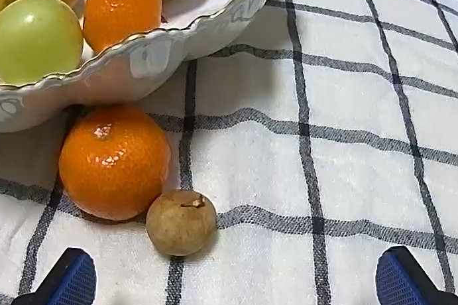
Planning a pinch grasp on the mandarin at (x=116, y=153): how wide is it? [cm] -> Around 4.5 cm, I'd say.
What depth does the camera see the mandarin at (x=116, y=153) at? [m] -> Around 0.146 m.
